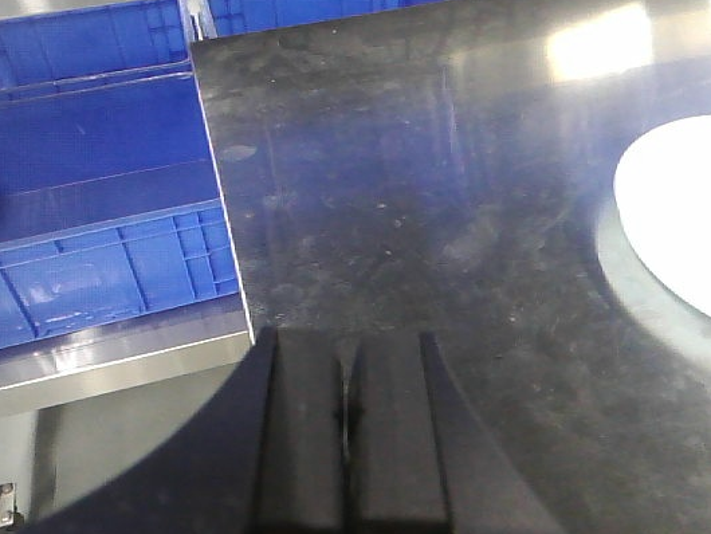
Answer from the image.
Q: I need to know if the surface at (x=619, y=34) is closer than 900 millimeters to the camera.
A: yes
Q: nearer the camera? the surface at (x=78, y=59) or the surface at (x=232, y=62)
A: the surface at (x=232, y=62)
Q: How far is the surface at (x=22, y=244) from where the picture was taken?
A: 713 millimeters
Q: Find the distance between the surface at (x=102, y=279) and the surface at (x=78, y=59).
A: 692 millimeters
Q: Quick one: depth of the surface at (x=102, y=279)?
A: 781 millimeters
